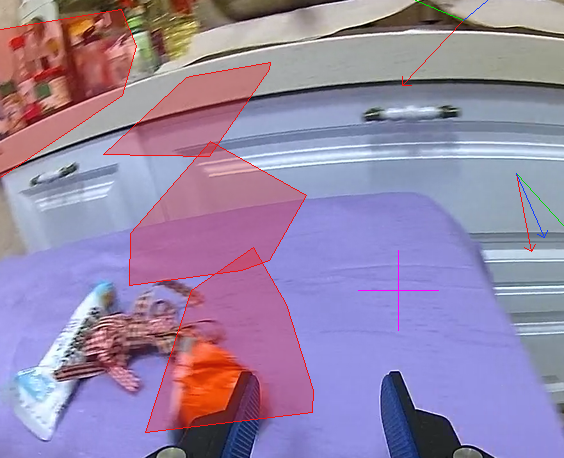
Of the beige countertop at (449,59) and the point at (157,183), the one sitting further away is the point at (157,183).
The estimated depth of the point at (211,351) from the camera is 184 mm.
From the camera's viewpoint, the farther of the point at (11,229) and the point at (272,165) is the point at (11,229).
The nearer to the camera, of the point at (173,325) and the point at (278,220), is the point at (173,325).
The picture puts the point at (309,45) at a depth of 444 mm.
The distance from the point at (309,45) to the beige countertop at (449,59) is 166 mm.
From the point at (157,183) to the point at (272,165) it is 196 mm.
